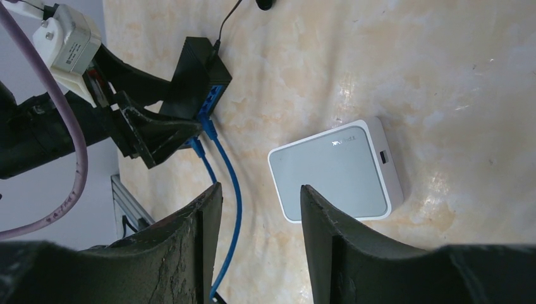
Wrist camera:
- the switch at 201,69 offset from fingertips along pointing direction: 7.1 inches
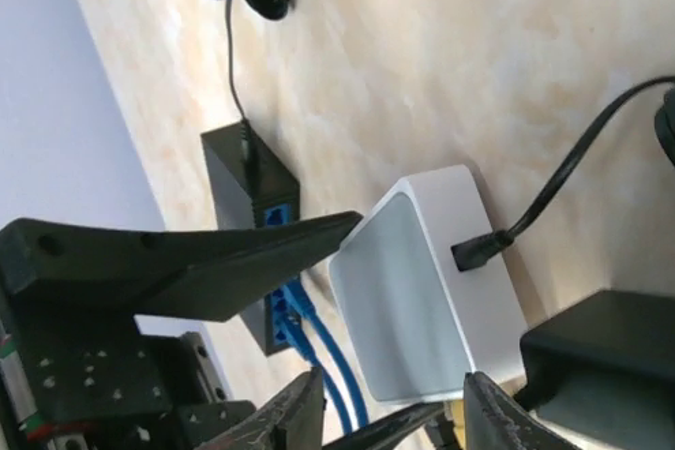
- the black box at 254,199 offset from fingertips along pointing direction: 6.2 inches
